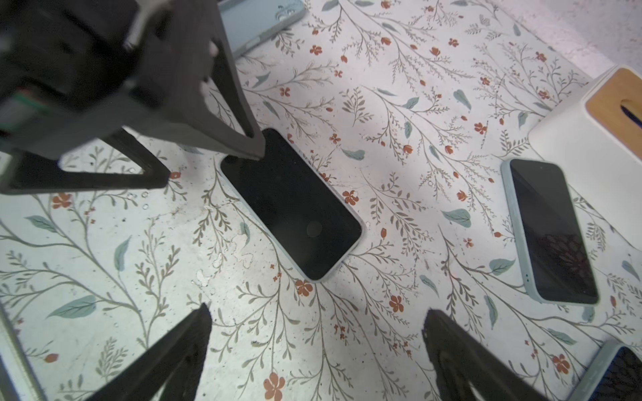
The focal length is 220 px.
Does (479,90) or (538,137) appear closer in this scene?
(538,137)

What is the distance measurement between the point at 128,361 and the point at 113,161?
16.9 cm

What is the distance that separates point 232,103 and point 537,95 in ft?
1.392

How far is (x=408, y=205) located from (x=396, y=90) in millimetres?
149

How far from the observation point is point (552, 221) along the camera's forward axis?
248mm

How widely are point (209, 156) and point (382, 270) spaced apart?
208mm

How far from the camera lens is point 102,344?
0.176m

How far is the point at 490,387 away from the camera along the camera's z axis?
0.062 m

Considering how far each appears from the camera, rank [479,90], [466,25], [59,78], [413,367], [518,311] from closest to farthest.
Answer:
[59,78] < [413,367] < [518,311] < [479,90] < [466,25]

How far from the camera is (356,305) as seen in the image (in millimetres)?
206

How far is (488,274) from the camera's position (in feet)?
0.758

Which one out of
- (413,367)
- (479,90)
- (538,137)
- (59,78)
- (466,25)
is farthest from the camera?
(466,25)

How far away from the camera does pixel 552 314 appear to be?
0.227 meters

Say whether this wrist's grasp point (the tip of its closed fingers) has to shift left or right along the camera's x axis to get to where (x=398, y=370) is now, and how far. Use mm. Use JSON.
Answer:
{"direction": "right", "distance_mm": 69}

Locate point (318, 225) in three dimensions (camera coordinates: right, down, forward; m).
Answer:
(0.000, 0.026, 0.218)

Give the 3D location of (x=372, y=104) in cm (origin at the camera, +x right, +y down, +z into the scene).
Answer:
(6.8, -10.8, 28.3)

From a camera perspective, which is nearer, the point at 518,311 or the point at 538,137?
the point at 518,311

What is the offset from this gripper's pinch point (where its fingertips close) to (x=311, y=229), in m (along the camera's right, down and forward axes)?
(-0.007, -0.021, 0.121)

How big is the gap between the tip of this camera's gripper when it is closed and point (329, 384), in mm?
130

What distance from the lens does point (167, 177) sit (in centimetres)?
18.0

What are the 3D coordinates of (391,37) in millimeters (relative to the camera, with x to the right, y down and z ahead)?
(107, -216, 327)

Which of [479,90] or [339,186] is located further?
[479,90]

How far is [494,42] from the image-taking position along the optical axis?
0.350 metres

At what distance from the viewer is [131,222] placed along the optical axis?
0.206 m

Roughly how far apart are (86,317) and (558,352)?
1.386ft

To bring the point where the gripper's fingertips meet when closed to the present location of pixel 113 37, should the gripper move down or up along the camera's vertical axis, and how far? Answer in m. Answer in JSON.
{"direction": "up", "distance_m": 0.099}

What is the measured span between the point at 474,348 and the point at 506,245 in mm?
229
